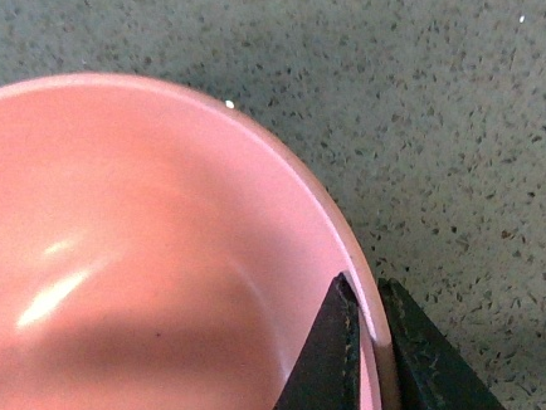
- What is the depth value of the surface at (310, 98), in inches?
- It's roughly 7.1 inches from the lens.
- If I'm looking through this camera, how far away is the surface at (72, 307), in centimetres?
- The camera is 14.6 centimetres from the surface at (72, 307).
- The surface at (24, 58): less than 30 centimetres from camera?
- yes
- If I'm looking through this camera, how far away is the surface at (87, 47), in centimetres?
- It's about 20.7 centimetres away.
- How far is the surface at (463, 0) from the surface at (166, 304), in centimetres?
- It comes to 15.2 centimetres.
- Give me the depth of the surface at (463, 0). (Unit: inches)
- Approximately 7.2 inches.
